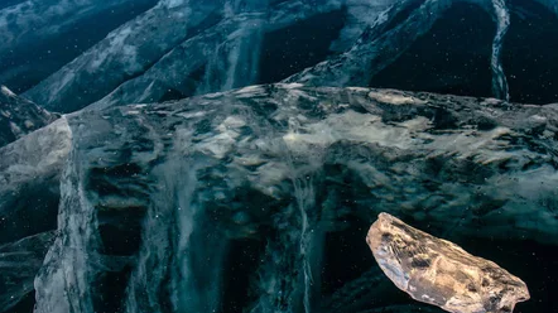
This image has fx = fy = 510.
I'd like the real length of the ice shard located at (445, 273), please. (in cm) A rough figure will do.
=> 20
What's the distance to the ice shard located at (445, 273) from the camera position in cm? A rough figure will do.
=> 62
